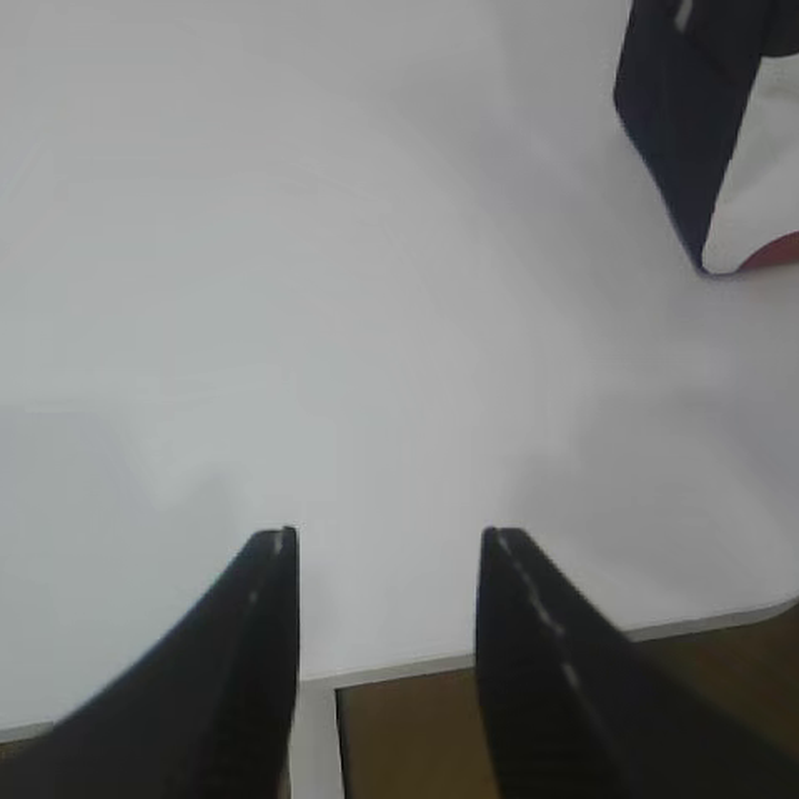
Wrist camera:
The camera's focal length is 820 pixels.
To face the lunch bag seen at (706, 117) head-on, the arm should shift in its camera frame up.
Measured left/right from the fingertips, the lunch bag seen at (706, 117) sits 5.5 in to the right.
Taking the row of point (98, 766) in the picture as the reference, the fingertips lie above it.
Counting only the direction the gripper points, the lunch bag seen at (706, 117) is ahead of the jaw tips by 10.9 in.
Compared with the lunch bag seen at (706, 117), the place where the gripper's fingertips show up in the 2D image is lower.
